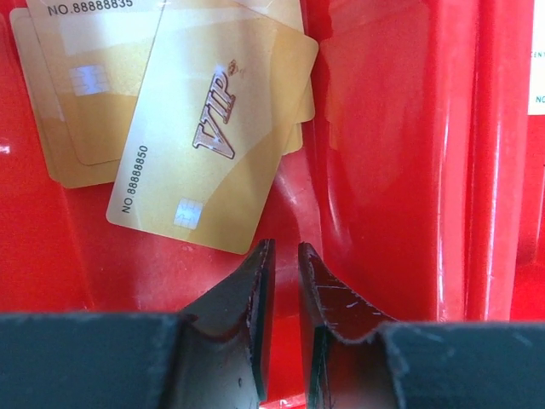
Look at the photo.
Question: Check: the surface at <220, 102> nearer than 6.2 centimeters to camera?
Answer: nope

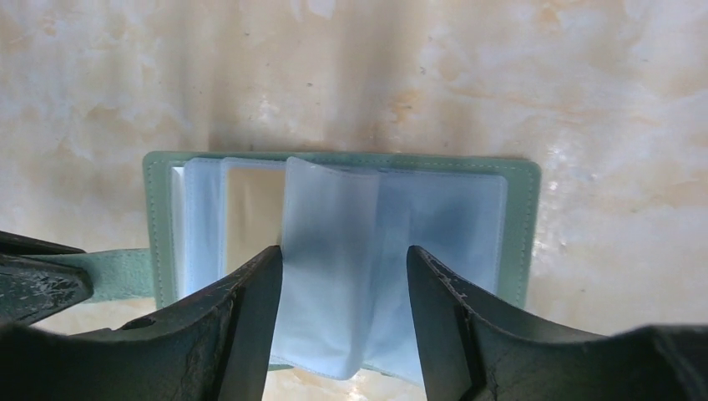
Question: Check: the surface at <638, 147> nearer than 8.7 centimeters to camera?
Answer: nope

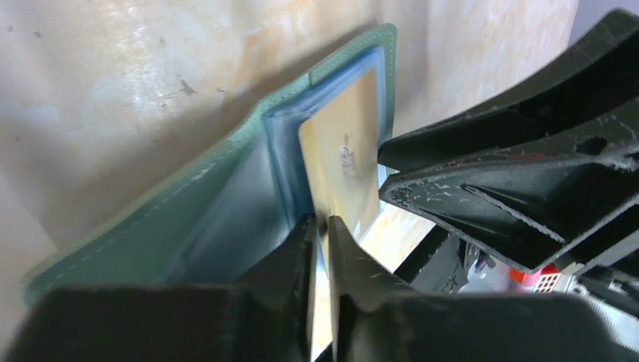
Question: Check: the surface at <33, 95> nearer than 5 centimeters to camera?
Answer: nope

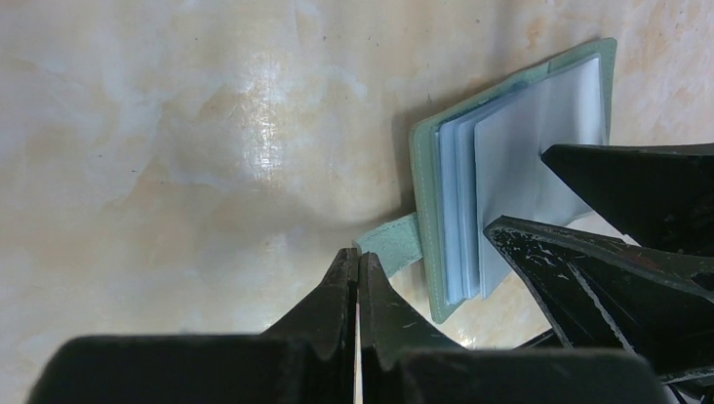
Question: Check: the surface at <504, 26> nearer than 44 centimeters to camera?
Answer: yep

